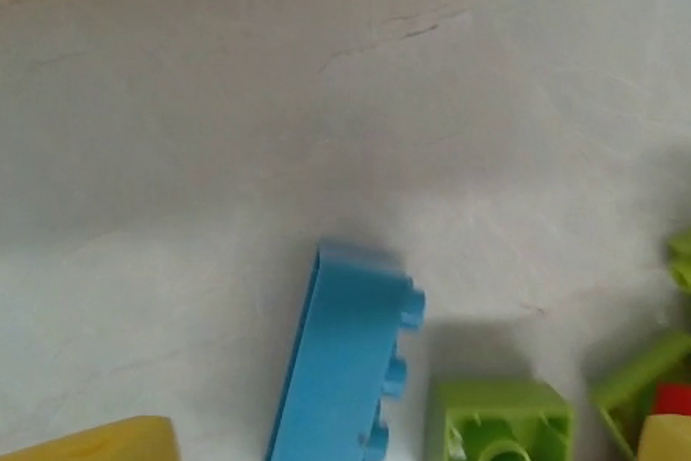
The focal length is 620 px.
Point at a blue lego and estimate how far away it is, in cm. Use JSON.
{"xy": [361, 301], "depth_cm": 12.7}
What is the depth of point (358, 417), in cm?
12.9
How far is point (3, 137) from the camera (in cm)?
14.3
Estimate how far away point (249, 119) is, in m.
0.15
